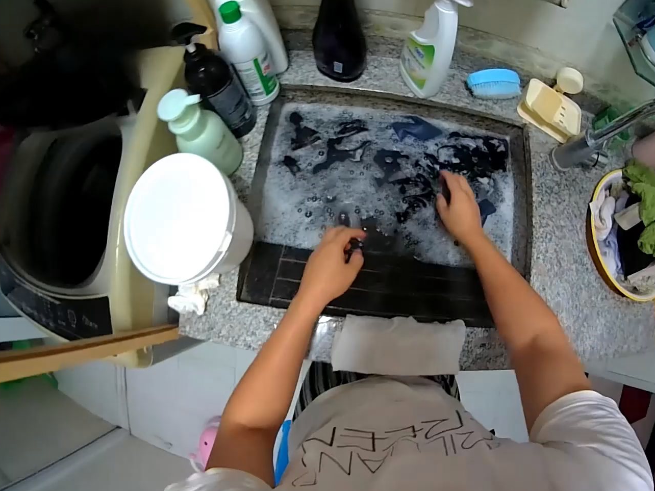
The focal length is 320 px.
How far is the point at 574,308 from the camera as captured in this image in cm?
45.5

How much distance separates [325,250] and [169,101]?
29.2 cm

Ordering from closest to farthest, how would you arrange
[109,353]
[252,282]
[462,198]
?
[109,353]
[462,198]
[252,282]

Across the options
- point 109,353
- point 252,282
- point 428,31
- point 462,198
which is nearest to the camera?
point 109,353

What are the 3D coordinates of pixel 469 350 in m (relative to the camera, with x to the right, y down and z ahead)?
(0.230, 0.176, 0.459)

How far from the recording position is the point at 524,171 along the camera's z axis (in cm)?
51.4

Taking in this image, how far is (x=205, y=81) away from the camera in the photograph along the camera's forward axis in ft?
1.196

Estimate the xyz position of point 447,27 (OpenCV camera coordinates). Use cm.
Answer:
(16.0, -30.5, 33.8)

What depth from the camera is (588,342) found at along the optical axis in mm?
445

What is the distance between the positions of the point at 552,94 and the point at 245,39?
571mm

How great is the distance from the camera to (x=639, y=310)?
1.437ft

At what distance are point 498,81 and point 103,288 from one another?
74.6cm

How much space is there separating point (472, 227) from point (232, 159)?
15.75 inches

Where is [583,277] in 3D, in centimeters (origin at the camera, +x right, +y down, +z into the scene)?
(49.4, 6.7, 46.0)

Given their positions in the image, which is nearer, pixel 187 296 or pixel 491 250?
pixel 491 250

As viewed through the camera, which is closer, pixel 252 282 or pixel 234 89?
pixel 234 89

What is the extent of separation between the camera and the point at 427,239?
1.868ft

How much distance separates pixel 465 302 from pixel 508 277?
0.233m

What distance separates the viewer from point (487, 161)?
591 millimetres

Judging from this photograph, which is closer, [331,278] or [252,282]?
[331,278]

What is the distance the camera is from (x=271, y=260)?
56.5cm

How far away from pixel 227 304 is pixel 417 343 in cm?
31.0

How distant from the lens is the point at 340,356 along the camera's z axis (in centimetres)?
46.7
